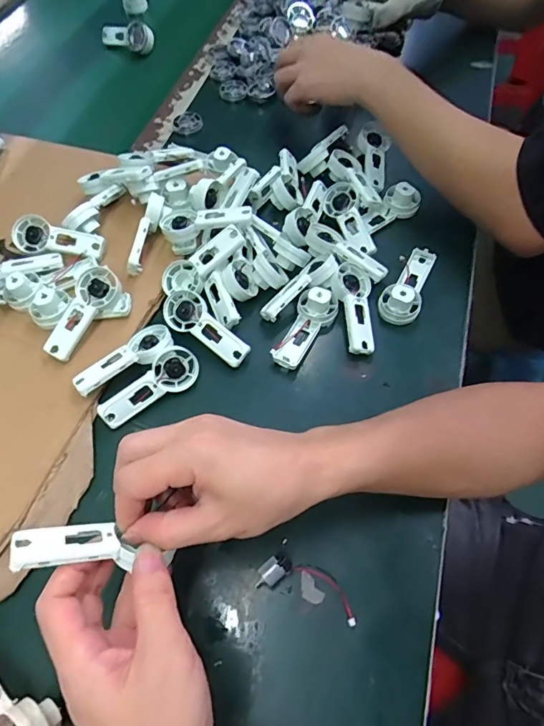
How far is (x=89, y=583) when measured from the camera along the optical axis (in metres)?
0.275

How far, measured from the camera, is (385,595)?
0.338 metres

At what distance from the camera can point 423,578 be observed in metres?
0.342

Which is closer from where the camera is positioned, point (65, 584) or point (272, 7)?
point (65, 584)

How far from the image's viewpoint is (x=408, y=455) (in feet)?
1.003

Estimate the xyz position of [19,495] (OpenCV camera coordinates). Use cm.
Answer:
(-20.1, 10.5, 36.5)

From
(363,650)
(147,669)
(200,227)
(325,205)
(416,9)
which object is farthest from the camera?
(416,9)

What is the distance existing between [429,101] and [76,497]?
507 mm

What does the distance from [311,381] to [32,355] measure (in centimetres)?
26.4

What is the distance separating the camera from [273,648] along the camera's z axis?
0.322m

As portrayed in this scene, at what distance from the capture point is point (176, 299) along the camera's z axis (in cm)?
45.3

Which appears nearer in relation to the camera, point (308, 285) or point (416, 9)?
point (308, 285)

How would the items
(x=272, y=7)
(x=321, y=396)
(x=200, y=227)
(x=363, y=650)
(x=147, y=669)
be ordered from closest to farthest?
(x=147, y=669)
(x=363, y=650)
(x=321, y=396)
(x=200, y=227)
(x=272, y=7)

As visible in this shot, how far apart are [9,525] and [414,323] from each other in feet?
1.281

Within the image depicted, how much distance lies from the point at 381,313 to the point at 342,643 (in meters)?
0.285

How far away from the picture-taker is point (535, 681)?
40.8cm

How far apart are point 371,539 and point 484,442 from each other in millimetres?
114

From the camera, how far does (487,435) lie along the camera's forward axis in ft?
1.046

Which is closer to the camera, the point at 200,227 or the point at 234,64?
the point at 200,227

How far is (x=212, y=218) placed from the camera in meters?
0.461

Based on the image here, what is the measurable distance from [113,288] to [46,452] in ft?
0.520

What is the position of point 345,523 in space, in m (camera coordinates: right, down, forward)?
(0.058, 0.126, 0.361)

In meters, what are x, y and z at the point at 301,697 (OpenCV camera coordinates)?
(0.020, 0.226, 0.310)
